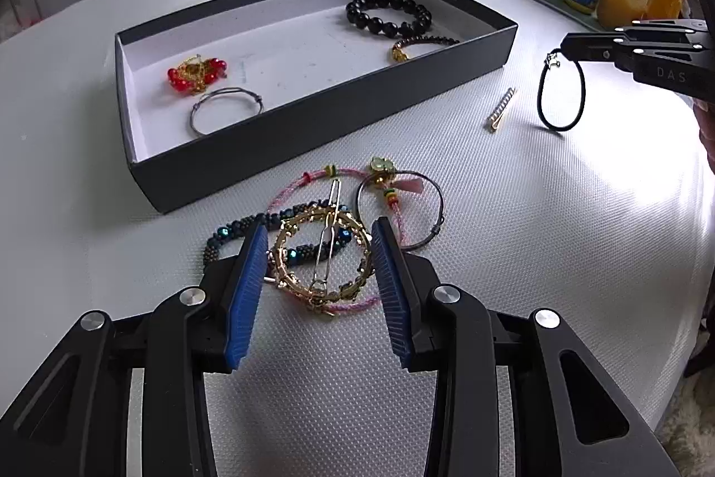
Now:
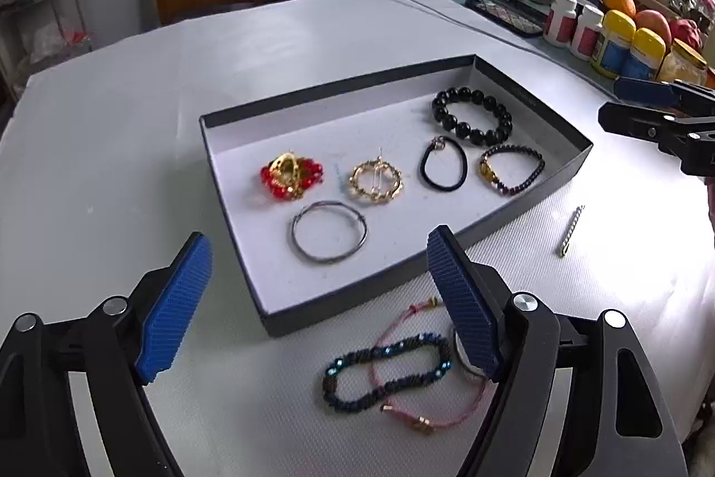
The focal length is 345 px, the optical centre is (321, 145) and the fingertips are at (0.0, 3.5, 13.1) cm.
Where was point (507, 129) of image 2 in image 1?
[424, 22]
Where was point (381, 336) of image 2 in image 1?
[270, 204]
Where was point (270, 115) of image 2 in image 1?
[184, 27]
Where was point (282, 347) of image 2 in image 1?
[170, 222]
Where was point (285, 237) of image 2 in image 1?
[183, 124]
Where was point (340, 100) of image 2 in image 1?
[254, 10]
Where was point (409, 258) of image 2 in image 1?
[295, 102]
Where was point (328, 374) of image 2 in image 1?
[211, 243]
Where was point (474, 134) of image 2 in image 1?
[387, 27]
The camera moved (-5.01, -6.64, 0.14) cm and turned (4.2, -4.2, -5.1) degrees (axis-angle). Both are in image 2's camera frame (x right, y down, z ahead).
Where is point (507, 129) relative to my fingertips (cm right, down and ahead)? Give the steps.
Same point in image 1: (424, 22)
Lens distortion: too large to triangulate
Depth: about 29.3 cm
Right of the camera: about 17.6 cm
Down from the camera: about -1.5 cm
From the fingertips = (right, down, depth) - fingertips = (17.6, -1.5, 29.3) - (0.0, 3.5, 13.1) = (17.6, -5.0, 16.2) cm
Between the fingers? no
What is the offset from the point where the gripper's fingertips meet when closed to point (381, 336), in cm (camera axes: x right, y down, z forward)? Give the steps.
Same point in image 1: (270, 204)
Lens distortion: too large to triangulate
Depth: about 17.2 cm
Right of the camera: about 3.4 cm
Down from the camera: about 10.8 cm
From the fingertips = (right, down, depth) - fingertips = (3.4, 10.8, 17.2) - (0.0, 3.5, 13.1) = (3.4, 7.3, 4.1) cm
Between the fingers? no
